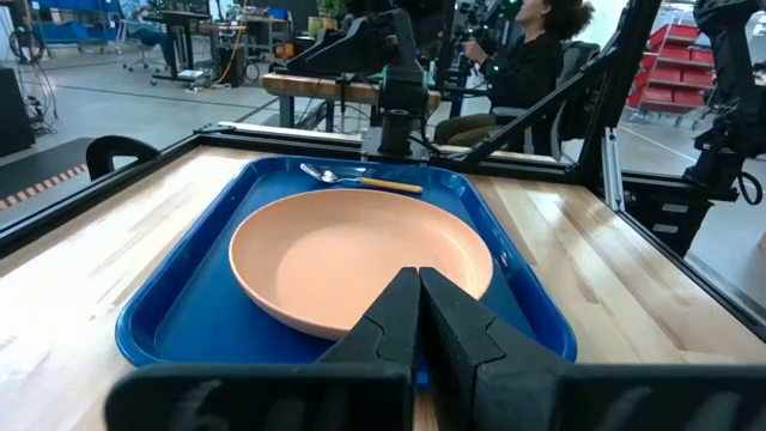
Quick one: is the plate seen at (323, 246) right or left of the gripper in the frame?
left
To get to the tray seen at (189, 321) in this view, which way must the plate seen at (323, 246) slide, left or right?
left
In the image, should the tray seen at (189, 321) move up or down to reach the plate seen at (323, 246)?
up
